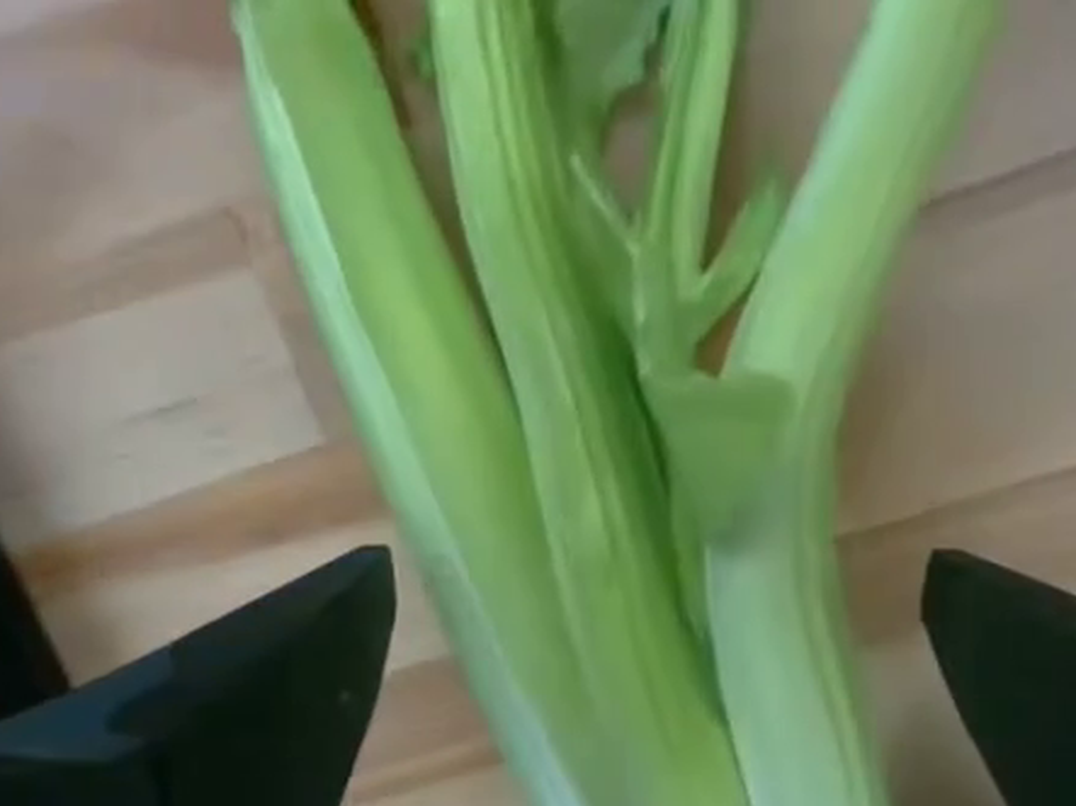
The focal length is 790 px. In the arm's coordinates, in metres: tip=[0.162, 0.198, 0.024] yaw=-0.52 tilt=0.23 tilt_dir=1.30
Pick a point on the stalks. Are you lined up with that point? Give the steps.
Stalks: at (610, 489)
Spot straight below the gripper: (664, 582)
Gap right in the picture ~ -0.007 m
Gap up in the picture ~ 0.014 m
Picture right, in the arm's axes = (cos(yaw), sin(yaw)) = (cos(-0.52), sin(-0.52)) = (0.868, -0.497)
Picture up, in the arm's axes = (-sin(yaw), cos(yaw)) = (0.497, 0.868)
Move = gap right * picture right + gap up * picture up = -0.007 * (0.868, -0.497) + 0.014 * (0.497, 0.868) = (0.001, 0.016) m
New position = tip + move = (0.162, 0.198) + (0.001, 0.016) = (0.163, 0.214) m
Distance to move = sqrt(0.001**2 + 0.016**2) = 0.016 m
Lined up (within 0.02 m)? 0.016 < 0.02, so yes
